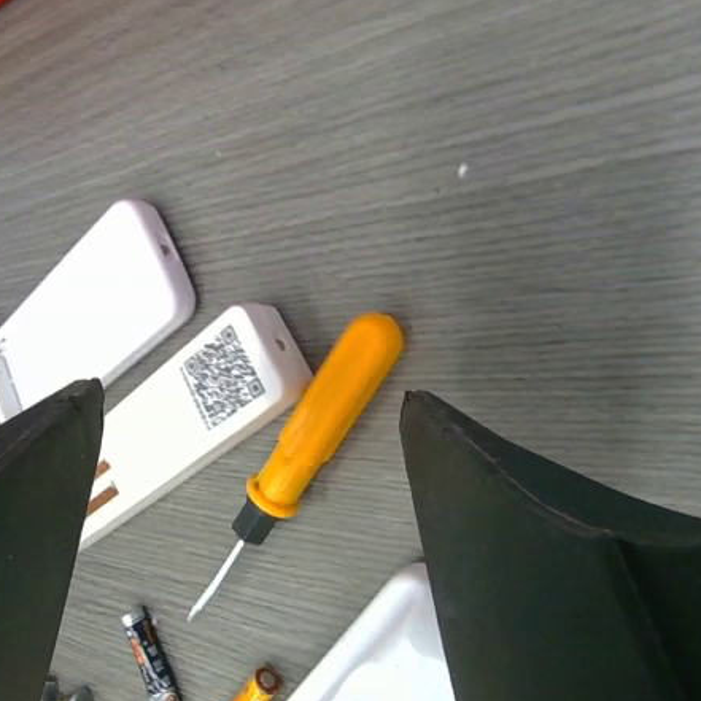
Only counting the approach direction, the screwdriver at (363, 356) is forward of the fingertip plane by 27 mm.
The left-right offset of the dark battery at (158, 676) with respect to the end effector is 38 mm to the left.
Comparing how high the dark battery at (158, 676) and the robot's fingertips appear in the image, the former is lower.
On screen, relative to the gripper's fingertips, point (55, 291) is higher.
